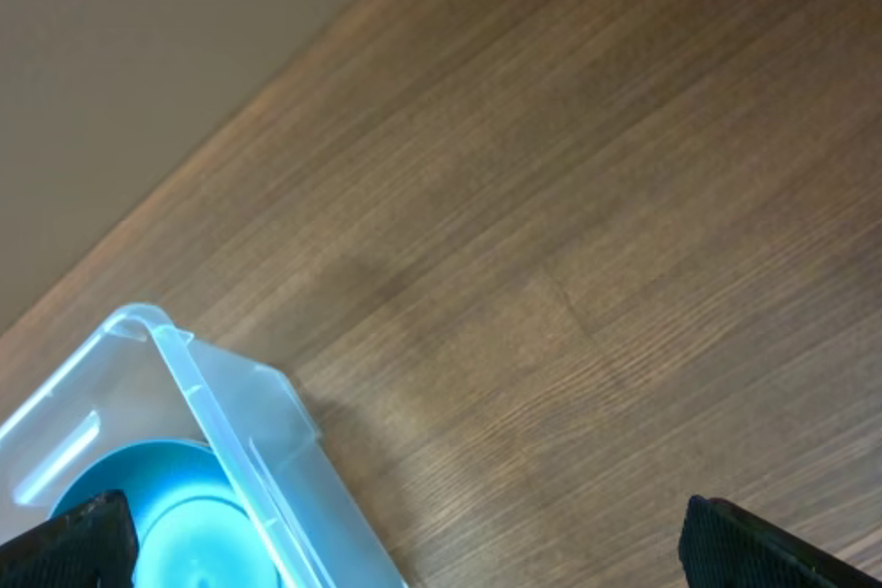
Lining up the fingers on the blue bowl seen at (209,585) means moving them 0.143 m left and 0.252 m down.
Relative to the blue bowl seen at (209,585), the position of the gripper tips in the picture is higher.
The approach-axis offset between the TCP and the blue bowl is 0.196 m.
